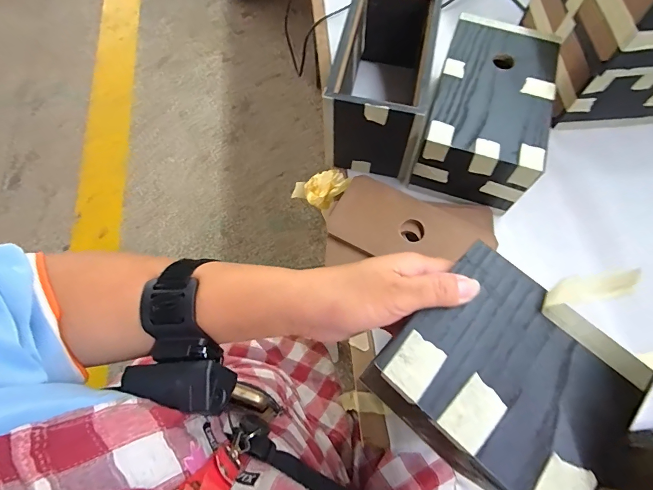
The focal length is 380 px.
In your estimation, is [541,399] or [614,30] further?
[614,30]

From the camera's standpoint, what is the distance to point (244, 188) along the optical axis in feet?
4.43

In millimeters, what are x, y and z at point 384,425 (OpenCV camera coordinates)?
(63, 193, 411)

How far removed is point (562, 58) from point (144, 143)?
135.5cm

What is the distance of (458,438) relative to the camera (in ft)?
0.70

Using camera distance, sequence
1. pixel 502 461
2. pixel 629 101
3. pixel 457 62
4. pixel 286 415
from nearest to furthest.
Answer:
pixel 502 461 < pixel 286 415 < pixel 457 62 < pixel 629 101

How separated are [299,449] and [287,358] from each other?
0.22m

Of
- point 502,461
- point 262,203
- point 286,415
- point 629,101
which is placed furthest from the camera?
point 262,203

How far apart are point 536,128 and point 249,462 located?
1.397ft

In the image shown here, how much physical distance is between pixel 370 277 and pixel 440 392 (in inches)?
3.09

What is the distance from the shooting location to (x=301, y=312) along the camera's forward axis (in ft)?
0.77

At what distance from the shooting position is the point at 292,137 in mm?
1395

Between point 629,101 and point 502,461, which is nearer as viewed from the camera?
point 502,461

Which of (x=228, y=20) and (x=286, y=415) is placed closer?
(x=286, y=415)

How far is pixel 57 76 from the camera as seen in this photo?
5.084 feet

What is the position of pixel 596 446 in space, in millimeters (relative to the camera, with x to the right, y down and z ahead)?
(155, 115, 211)

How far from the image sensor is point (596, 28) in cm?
43.3

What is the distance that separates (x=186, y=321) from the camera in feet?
0.82

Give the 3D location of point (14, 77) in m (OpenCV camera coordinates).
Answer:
(-1.242, -0.671, 1.583)

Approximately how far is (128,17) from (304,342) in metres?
1.75

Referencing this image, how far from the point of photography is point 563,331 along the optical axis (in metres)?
0.23

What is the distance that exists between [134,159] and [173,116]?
0.720 ft

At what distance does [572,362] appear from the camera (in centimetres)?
22.6
